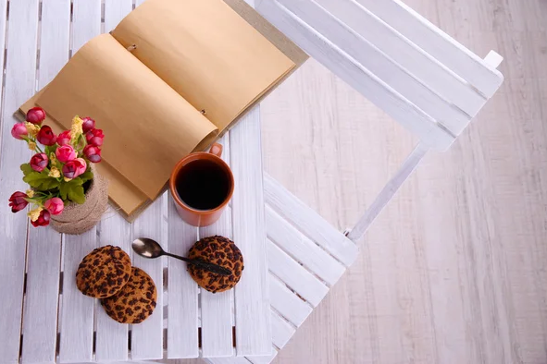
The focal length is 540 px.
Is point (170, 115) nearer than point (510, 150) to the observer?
Yes

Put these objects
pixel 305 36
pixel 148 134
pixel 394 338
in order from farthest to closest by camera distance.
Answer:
pixel 394 338
pixel 305 36
pixel 148 134

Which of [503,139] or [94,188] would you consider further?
[503,139]

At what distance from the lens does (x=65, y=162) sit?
24.7 inches

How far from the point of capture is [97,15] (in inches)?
36.6

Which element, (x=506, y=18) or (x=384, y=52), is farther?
(x=506, y=18)

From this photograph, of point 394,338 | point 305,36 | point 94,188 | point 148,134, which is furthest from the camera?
point 394,338

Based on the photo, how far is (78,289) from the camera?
799 millimetres

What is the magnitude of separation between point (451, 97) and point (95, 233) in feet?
2.00

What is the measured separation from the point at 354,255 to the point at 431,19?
3.54 feet

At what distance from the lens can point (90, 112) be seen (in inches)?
33.3

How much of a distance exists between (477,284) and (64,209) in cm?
138

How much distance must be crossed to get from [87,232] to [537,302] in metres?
1.44

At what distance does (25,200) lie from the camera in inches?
25.5

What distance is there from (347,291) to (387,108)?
30.2 inches

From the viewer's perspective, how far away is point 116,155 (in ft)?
2.78

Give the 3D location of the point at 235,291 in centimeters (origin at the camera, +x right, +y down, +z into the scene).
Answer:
(-6, 17, 84)

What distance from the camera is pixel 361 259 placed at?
1.68 metres

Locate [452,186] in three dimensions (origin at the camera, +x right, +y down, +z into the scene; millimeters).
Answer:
(580, 14, 1758)

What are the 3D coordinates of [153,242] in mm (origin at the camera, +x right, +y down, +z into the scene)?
(-183, 92, 824)

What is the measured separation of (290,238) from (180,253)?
0.35 metres

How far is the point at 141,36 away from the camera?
0.88 meters

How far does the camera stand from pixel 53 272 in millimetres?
808
